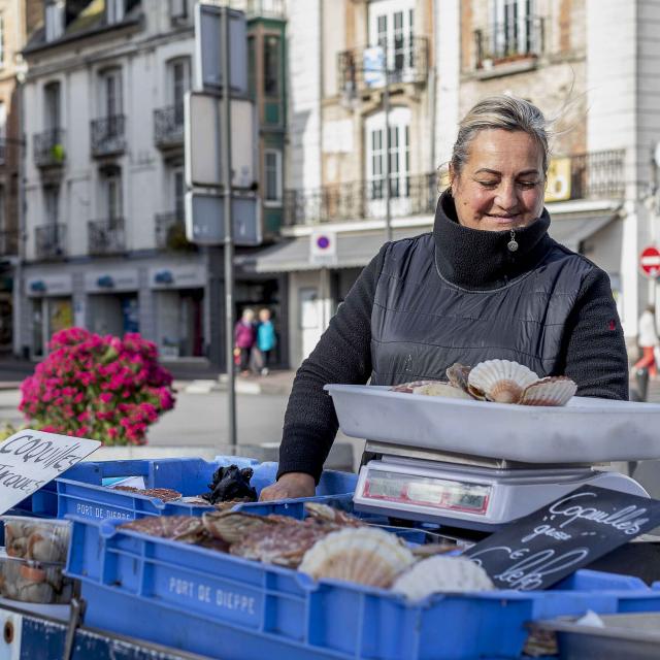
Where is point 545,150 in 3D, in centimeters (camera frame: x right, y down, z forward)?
(53, -45, 310)

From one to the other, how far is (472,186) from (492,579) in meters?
1.33

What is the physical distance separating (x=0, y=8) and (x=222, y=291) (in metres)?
17.2

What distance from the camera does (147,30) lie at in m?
39.4

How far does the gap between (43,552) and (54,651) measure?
8.3 inches

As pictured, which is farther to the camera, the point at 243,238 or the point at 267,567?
the point at 243,238

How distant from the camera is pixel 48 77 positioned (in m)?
43.8

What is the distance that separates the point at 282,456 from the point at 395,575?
1.38 metres

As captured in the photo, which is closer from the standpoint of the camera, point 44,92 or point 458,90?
point 458,90

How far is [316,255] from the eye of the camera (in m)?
20.1

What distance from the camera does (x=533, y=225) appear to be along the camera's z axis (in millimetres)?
3074

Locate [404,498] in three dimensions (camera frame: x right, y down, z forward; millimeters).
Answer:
(151, 341, 2537)

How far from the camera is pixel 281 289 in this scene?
3625 centimetres

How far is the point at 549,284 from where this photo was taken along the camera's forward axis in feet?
10.1

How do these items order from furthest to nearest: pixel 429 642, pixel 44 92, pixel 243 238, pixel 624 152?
pixel 44 92 > pixel 624 152 > pixel 243 238 > pixel 429 642

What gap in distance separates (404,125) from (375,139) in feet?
3.39

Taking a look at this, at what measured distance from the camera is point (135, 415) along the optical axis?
1093 cm

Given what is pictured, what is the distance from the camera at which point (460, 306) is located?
125 inches

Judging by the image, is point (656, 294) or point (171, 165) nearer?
point (656, 294)

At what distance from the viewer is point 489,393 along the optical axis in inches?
96.3

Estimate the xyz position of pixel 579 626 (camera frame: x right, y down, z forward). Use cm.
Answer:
(37, 44, 187)

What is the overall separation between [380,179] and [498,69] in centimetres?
506

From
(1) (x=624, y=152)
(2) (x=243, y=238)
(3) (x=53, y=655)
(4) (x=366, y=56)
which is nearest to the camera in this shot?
(3) (x=53, y=655)
